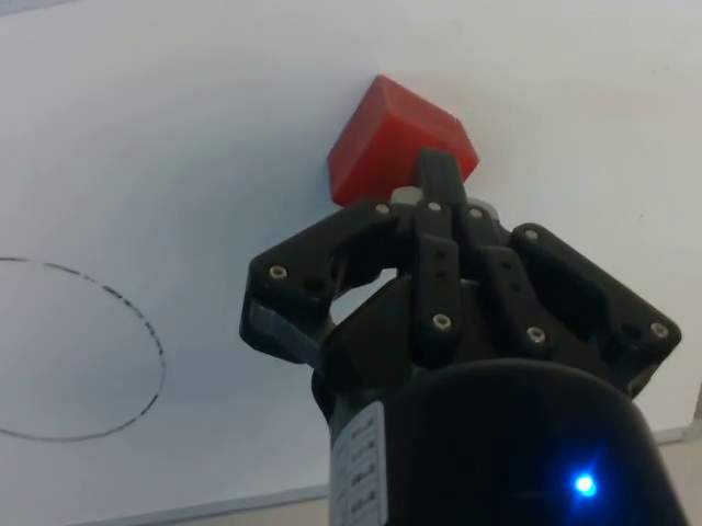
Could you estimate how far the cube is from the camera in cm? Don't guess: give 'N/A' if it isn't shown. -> Roughly 28.0 cm
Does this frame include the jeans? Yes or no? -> No
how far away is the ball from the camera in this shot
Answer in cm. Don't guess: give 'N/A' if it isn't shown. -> N/A
